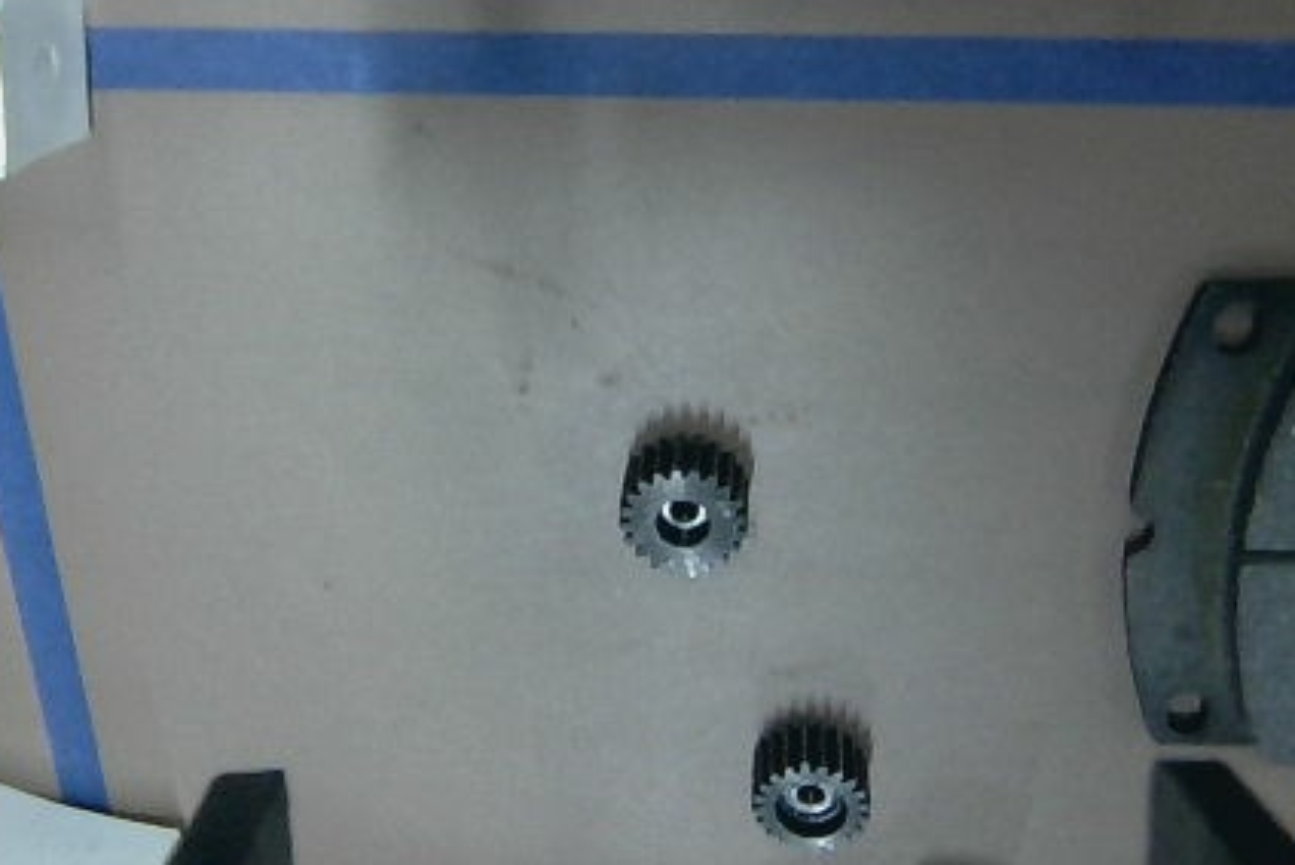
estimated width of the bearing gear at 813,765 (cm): 2.1
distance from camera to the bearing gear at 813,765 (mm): 258
